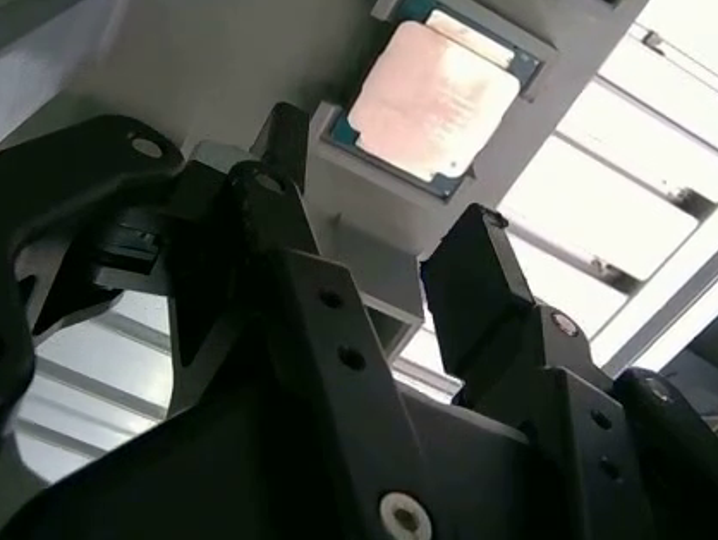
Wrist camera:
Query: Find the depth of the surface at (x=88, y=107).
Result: 0.222 m
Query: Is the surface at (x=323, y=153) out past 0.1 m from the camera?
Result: Yep
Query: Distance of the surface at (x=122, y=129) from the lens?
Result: 0.106 m
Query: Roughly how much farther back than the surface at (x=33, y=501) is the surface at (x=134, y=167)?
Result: 0.039 m
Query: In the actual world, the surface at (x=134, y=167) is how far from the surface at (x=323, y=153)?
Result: 0.123 m
